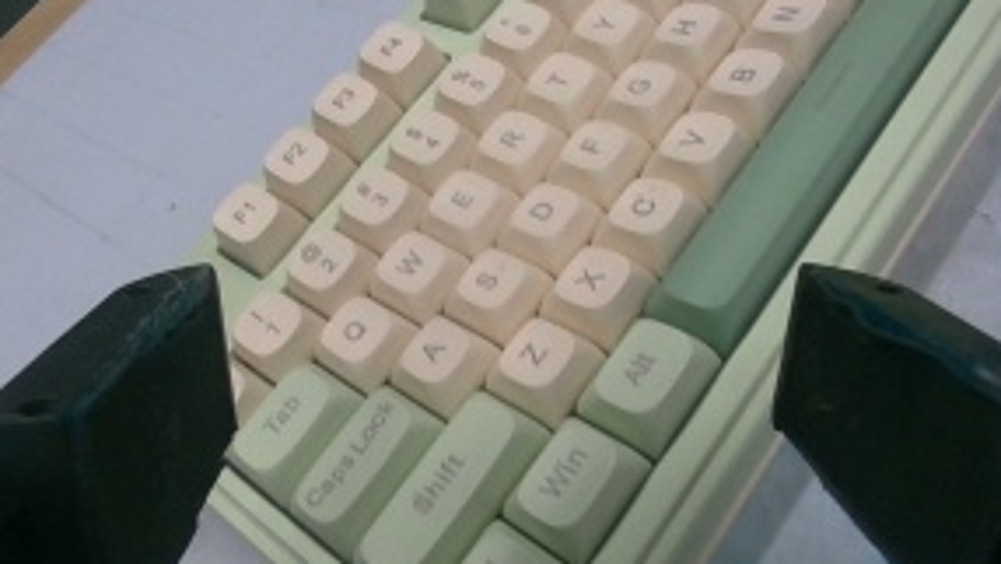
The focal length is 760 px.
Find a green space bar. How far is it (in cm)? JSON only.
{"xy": [726, 274], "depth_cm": 13.9}
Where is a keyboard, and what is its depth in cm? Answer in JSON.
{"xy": [638, 124], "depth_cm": 16.4}
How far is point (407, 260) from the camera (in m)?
0.165
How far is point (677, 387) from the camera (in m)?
0.133
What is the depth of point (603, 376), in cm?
13.8
